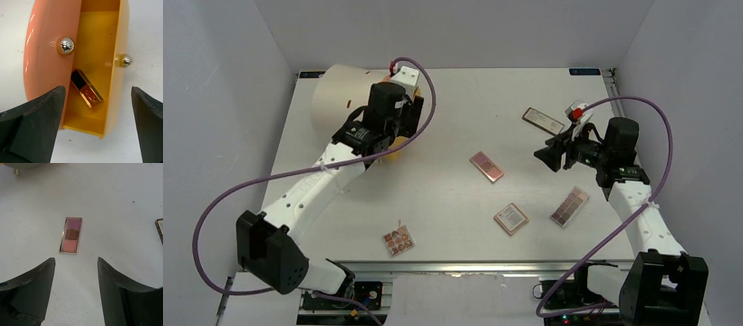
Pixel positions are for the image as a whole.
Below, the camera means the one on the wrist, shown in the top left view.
Operator: Which of the dark gold-trimmed tube located at (86, 88) and the yellow drawer located at (98, 29) has the smaller distance to the fingertips?
Robot: the dark gold-trimmed tube
